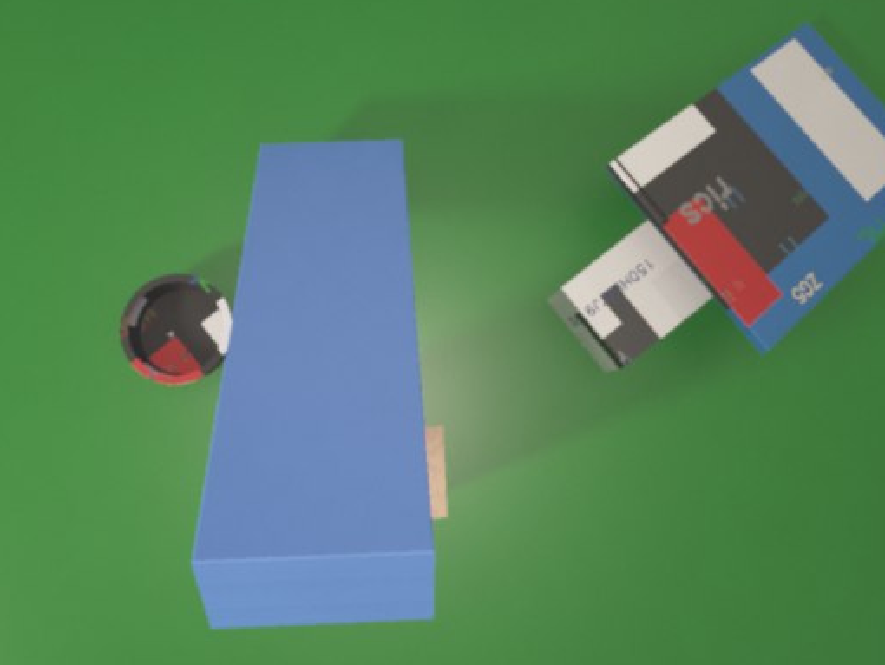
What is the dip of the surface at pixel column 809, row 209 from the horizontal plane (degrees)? approximately 19 degrees
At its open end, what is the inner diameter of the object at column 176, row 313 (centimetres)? approximately 4.3 centimeters
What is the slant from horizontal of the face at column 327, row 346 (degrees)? approximately 40 degrees
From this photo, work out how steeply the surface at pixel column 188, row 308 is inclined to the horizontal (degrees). approximately 0 degrees
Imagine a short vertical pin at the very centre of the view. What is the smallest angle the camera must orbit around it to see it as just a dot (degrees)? approximately 7 degrees
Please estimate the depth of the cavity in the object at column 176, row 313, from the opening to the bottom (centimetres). approximately 1.3 centimeters
